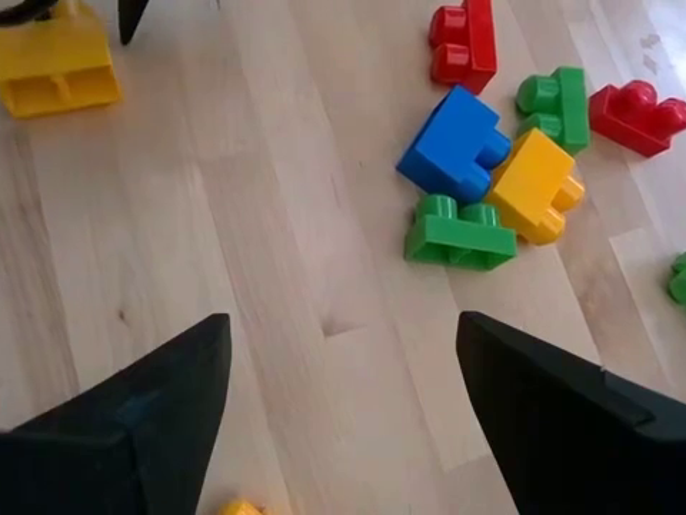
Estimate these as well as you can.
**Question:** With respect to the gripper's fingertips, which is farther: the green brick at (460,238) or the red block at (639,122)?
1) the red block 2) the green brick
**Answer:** 1)

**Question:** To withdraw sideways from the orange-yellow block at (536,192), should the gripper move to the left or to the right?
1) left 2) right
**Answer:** 1)

